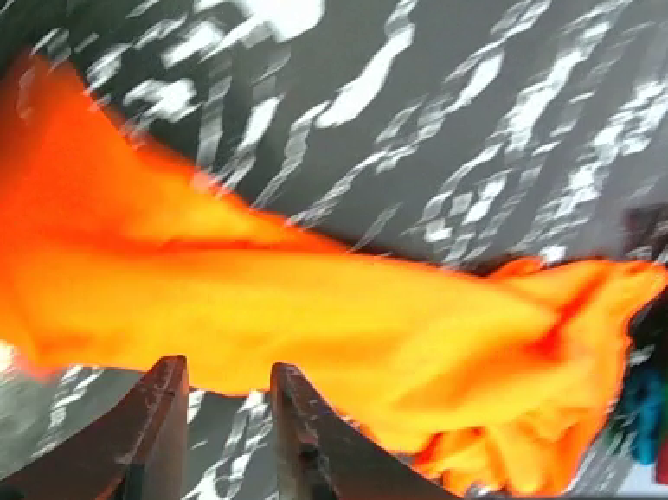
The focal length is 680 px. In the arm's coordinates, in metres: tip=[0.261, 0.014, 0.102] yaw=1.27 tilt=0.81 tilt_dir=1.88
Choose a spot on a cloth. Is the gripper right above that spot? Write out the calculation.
Cloth: at (253, 296)
Going straight down, the gripper lands at: (82, 275)
Error right in the picture ≈ 0.066 m
Error up in the picture ≈ -0.026 m
Picture right, in the arm's axes = (cos(yaw), sin(yaw)) = (cos(1.27), sin(1.27)) = (0.296, 0.955)
Picture up, in the arm's axes = (-sin(yaw), cos(yaw)) = (-0.955, 0.296)
Move = error right * picture right + error up * picture up = 0.066 * (0.296, 0.955) + (-0.026) * (-0.955, 0.296) = (0.044, 0.055) m
New position = tip + move = (0.261, 0.014) + (0.044, 0.055) = (0.305, 0.069) m
Distance to move = sqrt(0.044^2 + 0.055^2) = 0.070 m
Lined up (within 0.02 m)? 0.070 >= 0.02, so no
